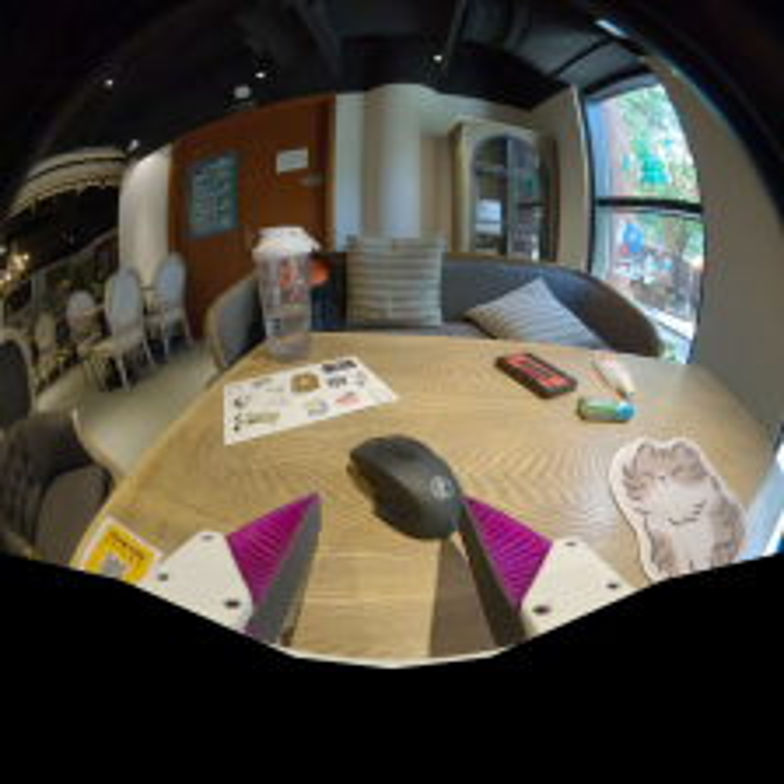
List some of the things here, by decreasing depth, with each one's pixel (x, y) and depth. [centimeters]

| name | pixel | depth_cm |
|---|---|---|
| white chair | [169, 278] | 231.2 |
| wooden glass cabinet | [505, 176] | 176.9 |
| striped pillow | [390, 281] | 128.9 |
| striped pillow | [533, 313] | 118.2 |
| gray sofa | [236, 316] | 113.3 |
| white small tube | [610, 365] | 44.5 |
| black and red box | [533, 372] | 42.7 |
| clear plastic cup | [281, 253] | 40.3 |
| white sticker sheet | [274, 404] | 38.5 |
| green battery | [614, 411] | 33.0 |
| black computer mouse | [418, 491] | 21.5 |

